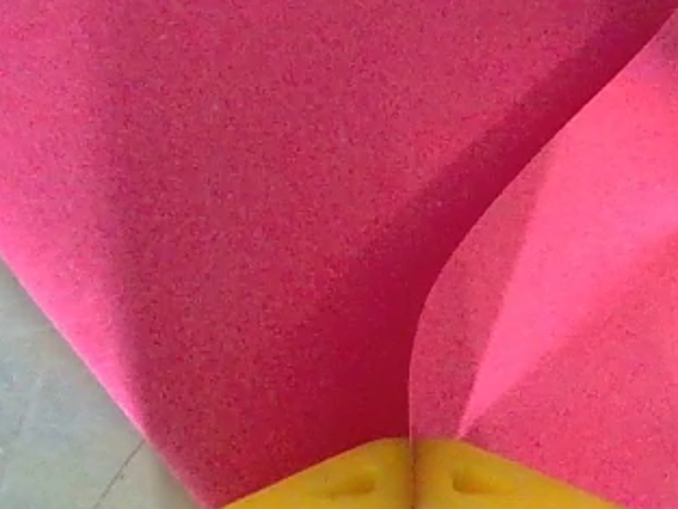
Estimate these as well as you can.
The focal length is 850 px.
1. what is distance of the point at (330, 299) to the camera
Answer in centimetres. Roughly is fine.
10 cm
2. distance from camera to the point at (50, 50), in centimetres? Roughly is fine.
9 cm
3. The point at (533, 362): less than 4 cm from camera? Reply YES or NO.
NO
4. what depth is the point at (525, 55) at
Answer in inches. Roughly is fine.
4 in
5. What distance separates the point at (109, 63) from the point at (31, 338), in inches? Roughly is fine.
1 in
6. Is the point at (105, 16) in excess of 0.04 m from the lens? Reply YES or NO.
YES
